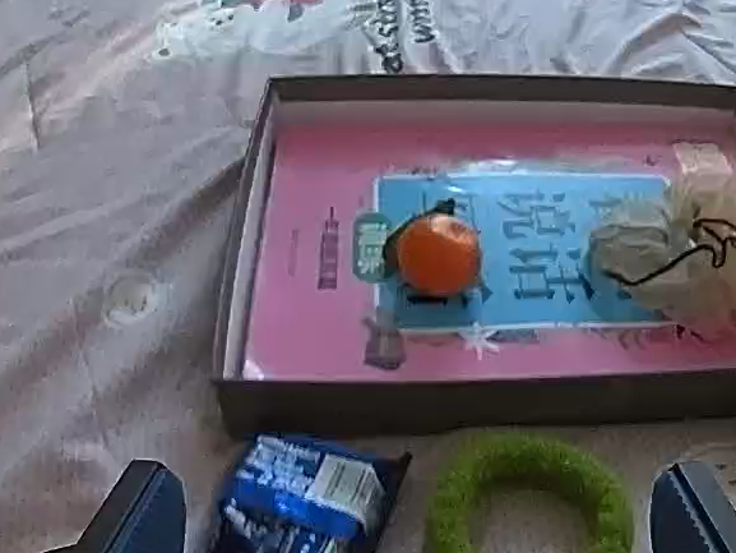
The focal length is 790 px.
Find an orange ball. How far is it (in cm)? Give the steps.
Pixel: (434, 250)
Endpoints: (396, 254), (480, 254)
Size in the image = 480 - 396 = 84 px
True size ≈ 3.8 cm
Distance from the camera = focal length * true size / size in the image = 790 * 3.8 / 84 = 35.7 cm
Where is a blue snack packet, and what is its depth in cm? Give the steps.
Pixel: (306, 510)
Endpoints: (221, 495), (379, 536)
Size in the image = sqrt((379 - 221)^2 + (536 - 495)^2) = 163 px
True size ≈ 5.8 cm
Distance from the camera = focal length * true size / size in the image = 790 * 5.8 / 163 = 28.1 cm
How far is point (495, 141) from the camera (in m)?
0.463
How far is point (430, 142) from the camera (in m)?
0.459
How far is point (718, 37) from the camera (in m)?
0.577
